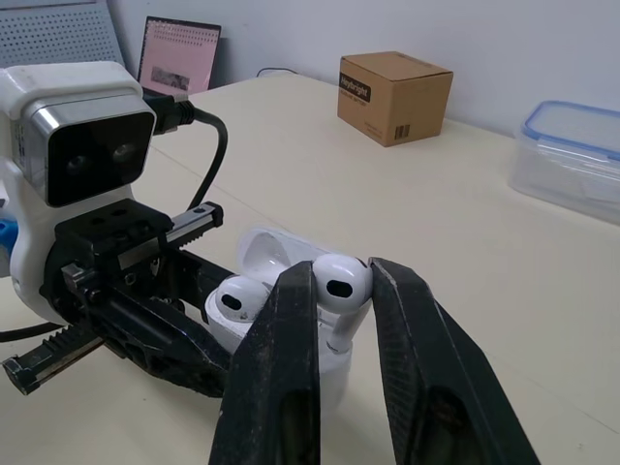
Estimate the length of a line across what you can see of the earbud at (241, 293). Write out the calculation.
True size ≈ 1.5 cm
Opposite edges: (229, 319), (249, 279)
Apparent size = √((249 - 229)² + (319 - 279)²) = 45 px
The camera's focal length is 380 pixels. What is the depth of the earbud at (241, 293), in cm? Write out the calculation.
Depth = focal length · true size / apparent size = 380 · 1.5 / 45 = 12.7 cm
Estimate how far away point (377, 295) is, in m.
0.092
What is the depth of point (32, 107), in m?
0.110
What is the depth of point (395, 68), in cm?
53.7
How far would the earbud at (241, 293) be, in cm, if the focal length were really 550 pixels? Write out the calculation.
Depth = focal length · true size / apparent size = 550 · 1.5 / 45 = 18.3 cm
